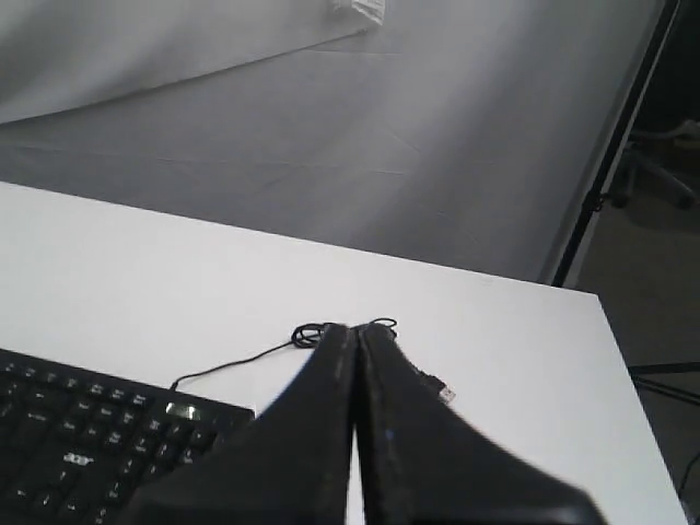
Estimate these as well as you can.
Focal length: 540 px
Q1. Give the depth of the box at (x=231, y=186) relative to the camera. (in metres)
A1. no box visible

